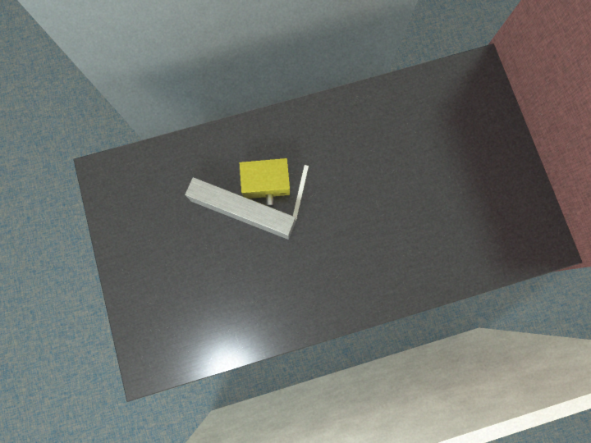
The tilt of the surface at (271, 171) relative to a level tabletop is 0°.
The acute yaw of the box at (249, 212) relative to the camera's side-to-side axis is 22°.
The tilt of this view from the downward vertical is 10°.
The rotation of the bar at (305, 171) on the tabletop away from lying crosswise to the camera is 77°.
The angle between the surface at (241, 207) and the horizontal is 0°.
